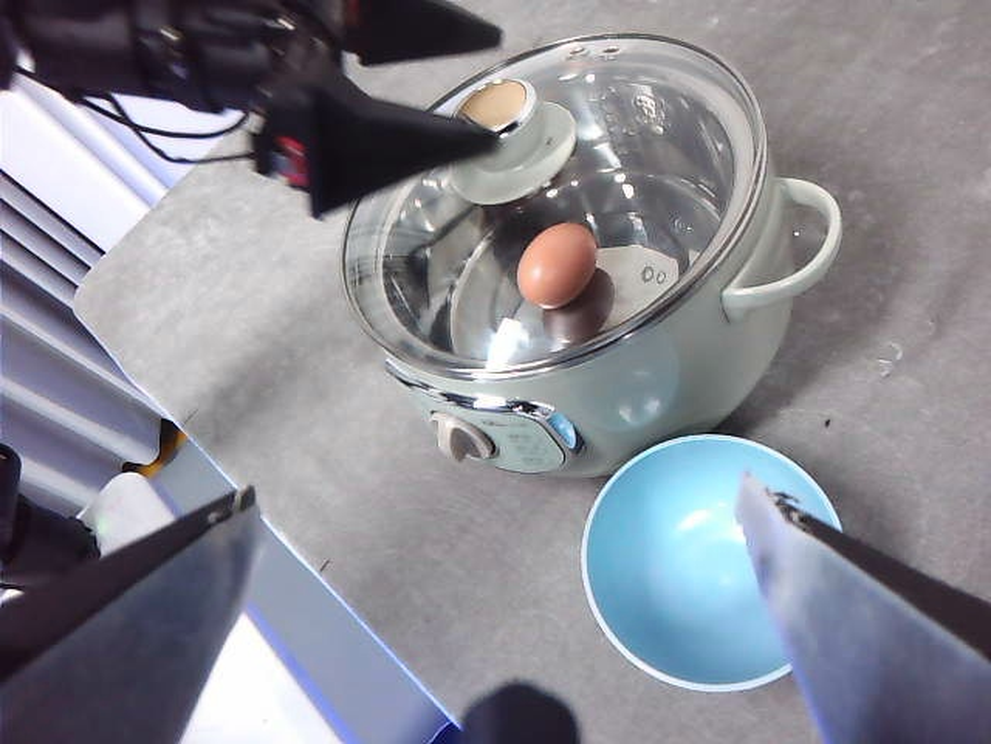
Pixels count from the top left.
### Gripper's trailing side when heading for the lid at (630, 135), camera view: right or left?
left

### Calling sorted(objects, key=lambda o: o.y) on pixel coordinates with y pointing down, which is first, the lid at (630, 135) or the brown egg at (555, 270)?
the lid

